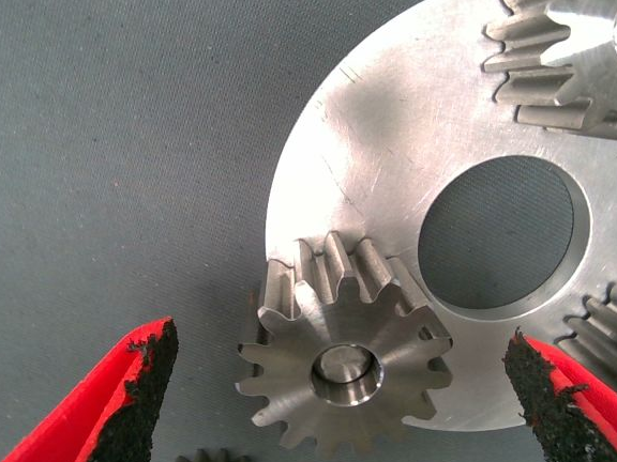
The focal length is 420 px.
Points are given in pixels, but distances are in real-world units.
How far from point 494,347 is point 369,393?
59 mm

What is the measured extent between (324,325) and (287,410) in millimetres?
24

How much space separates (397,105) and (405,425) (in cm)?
11.3

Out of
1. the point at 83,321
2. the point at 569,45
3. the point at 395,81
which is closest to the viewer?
the point at 569,45

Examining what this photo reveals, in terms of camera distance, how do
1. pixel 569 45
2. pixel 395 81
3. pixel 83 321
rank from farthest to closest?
1. pixel 83 321
2. pixel 395 81
3. pixel 569 45

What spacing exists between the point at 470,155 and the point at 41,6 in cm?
11.8

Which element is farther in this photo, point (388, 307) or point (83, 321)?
point (83, 321)

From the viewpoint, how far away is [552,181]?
0.411 ft

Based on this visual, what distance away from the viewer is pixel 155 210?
122mm

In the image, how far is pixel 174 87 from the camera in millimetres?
112

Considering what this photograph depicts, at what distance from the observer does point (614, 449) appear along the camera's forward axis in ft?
0.212

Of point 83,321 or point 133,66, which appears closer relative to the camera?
point 133,66

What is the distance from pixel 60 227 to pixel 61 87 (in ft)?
0.130

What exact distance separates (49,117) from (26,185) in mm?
21

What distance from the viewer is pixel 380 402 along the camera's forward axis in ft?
0.325

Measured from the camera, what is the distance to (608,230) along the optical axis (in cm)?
12.4

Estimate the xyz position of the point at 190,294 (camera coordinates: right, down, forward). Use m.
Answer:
(-0.037, 0.020, 0.130)

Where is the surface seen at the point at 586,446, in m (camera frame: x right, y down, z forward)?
(0.047, 0.037, 0.070)

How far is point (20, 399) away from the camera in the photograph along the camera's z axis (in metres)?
0.139

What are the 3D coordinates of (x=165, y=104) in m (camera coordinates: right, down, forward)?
(-0.039, -0.034, 0.114)

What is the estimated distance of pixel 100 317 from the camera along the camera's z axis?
131 mm

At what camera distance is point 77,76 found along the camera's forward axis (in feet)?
0.362

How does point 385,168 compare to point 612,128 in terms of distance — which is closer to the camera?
point 612,128
